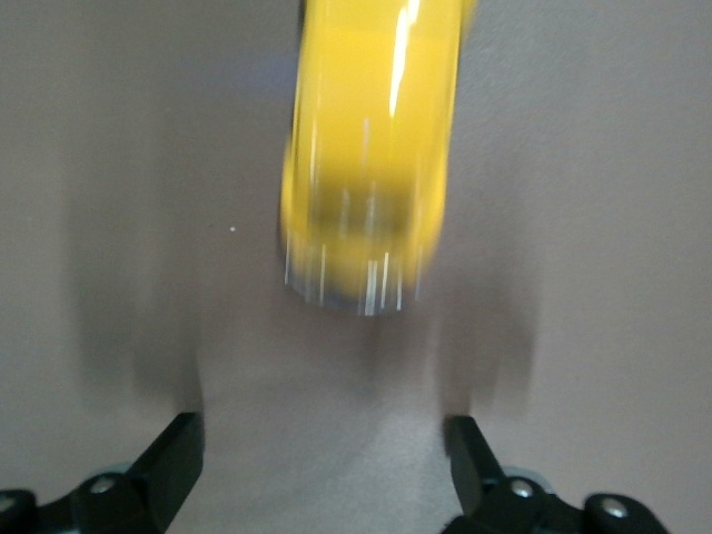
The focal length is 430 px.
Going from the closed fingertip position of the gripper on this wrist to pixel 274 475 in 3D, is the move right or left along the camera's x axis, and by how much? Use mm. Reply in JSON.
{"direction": "left", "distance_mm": 19}

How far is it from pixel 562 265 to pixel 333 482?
0.108 meters

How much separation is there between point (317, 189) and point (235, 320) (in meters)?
0.054

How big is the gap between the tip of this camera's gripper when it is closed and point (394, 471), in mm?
29

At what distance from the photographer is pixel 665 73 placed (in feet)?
0.431

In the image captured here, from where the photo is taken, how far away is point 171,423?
0.139m

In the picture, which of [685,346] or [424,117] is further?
[685,346]

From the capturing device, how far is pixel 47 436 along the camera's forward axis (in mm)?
149

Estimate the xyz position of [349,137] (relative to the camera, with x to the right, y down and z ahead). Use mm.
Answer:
(-2, -35, 115)

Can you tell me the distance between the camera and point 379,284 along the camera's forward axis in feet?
0.426

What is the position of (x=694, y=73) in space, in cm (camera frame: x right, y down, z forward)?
(10.3, -6.0, 13.1)

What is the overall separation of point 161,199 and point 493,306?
113 mm

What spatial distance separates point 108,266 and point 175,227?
0.026 metres

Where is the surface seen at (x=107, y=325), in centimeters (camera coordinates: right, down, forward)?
(-8.4, 1.9, 14.3)

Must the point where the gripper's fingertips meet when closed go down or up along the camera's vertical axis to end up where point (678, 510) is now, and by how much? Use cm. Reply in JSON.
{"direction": "down", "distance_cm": 2.6}

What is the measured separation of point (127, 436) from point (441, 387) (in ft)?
0.361

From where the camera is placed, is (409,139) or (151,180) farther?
(151,180)

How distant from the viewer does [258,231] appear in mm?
139

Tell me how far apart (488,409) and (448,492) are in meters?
0.034

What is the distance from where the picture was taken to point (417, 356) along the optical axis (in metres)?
0.144

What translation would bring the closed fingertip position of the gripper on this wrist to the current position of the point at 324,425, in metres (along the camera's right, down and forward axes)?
(-0.001, -0.006, -0.016)

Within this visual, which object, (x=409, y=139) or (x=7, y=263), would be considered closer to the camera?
(x=409, y=139)

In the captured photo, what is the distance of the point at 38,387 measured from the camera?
0.146 metres

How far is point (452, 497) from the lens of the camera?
15.1 centimetres

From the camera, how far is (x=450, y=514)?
15.2 centimetres
